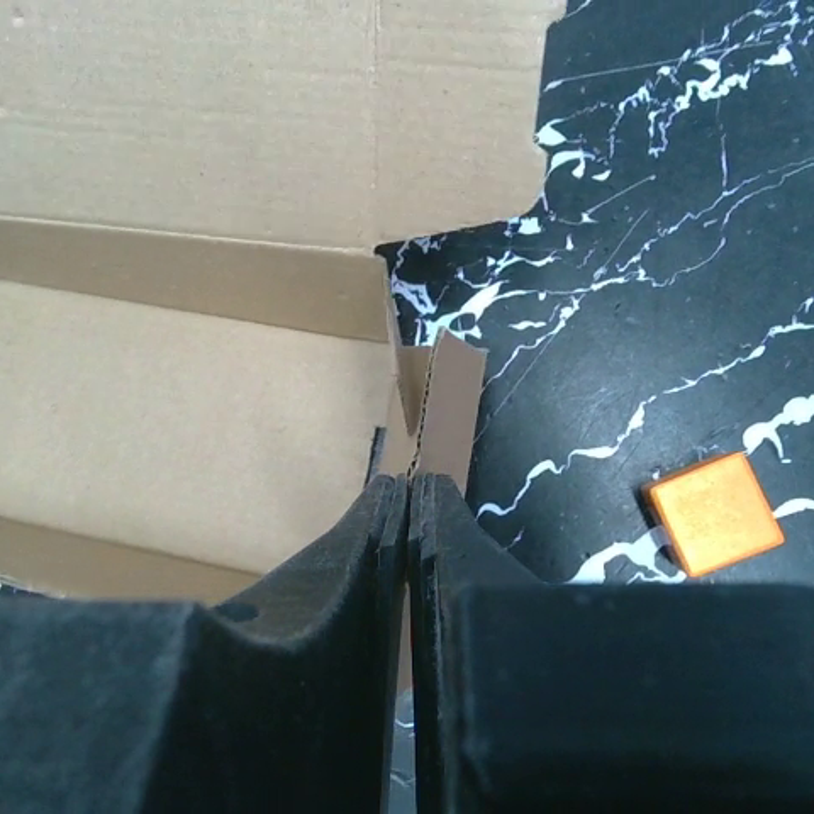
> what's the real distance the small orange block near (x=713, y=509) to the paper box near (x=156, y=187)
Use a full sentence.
As the crow flies, the small orange block near (x=713, y=509) to the paper box near (x=156, y=187) is 18.2 cm.
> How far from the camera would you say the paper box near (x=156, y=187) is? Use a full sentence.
From where the picture was taken, the paper box near (x=156, y=187) is about 18.6 cm away.
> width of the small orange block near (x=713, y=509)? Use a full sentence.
For the small orange block near (x=713, y=509), the width is 2.9 cm.
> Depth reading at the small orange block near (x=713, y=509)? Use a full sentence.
The distance between the lens and the small orange block near (x=713, y=509) is 19.0 cm.
